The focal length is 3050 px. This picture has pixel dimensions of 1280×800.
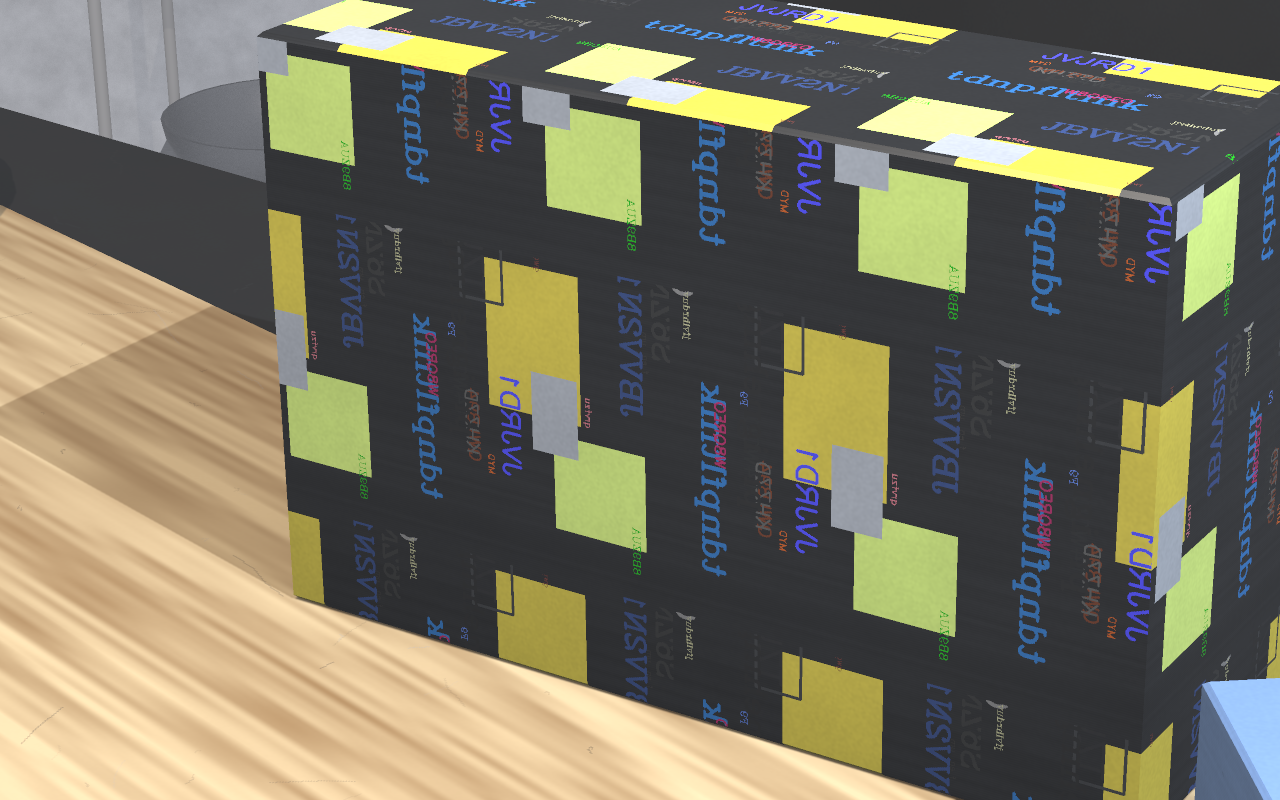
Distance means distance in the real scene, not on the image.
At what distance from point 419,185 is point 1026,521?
0.377 ft

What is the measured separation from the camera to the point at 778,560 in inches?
18.82

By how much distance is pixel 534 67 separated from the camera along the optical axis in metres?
0.480

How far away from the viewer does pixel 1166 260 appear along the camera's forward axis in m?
0.422

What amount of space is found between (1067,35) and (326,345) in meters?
0.432

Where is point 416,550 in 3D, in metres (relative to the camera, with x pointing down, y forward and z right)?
(0.026, 0.521, -0.038)

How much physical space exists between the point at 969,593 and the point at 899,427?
28 millimetres

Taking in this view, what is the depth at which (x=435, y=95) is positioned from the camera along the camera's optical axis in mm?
485

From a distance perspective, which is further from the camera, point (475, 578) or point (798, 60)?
point (475, 578)

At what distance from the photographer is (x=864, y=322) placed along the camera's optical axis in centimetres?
45.4

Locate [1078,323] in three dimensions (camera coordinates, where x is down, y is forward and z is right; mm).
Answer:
(-11, 433, 62)

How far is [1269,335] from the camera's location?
0.462 meters

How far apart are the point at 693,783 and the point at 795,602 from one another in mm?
33

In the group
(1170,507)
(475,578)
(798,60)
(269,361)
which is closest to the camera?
(1170,507)

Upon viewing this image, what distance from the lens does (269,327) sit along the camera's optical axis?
0.664m

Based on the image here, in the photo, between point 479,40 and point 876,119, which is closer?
point 876,119

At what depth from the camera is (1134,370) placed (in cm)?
43.1

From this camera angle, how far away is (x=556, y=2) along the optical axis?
515 mm

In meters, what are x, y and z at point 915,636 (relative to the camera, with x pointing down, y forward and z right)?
(0.036, 0.468, 0.042)

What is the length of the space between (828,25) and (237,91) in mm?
2157

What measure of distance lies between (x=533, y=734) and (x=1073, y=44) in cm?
45.5

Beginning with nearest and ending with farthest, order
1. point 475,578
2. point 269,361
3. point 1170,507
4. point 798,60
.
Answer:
point 1170,507, point 798,60, point 475,578, point 269,361

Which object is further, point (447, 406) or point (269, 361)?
point (269, 361)
